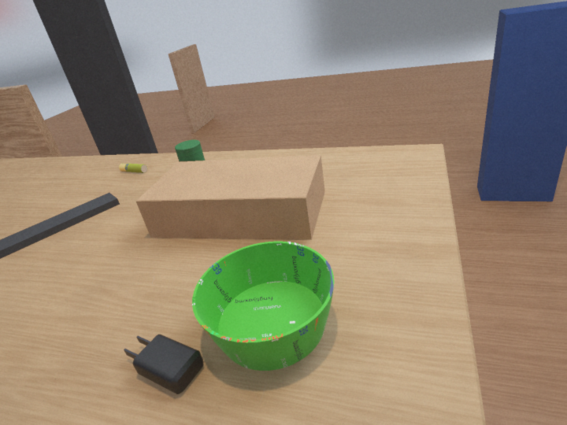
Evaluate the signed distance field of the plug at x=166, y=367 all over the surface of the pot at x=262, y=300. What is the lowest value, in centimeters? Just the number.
1.2
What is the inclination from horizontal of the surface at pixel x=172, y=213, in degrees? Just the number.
90
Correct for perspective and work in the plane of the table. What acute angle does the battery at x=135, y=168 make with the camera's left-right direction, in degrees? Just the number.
25
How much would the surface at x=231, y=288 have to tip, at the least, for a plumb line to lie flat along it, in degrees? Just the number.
15
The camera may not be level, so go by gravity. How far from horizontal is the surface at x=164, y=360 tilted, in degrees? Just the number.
0
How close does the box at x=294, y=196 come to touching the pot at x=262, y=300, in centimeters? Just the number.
5.9
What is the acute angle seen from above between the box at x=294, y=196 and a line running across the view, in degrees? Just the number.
13
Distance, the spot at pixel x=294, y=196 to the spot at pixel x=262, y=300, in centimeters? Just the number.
10.6
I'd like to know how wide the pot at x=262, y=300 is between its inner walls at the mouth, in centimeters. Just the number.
10.0
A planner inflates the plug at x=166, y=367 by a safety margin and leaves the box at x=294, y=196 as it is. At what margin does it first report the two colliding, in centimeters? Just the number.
14.2
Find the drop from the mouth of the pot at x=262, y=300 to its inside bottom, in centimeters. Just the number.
3.6
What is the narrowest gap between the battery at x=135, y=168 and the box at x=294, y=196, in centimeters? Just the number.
13.8
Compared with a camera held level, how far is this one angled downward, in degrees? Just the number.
31
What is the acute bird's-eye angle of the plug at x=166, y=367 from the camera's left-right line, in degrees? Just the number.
29
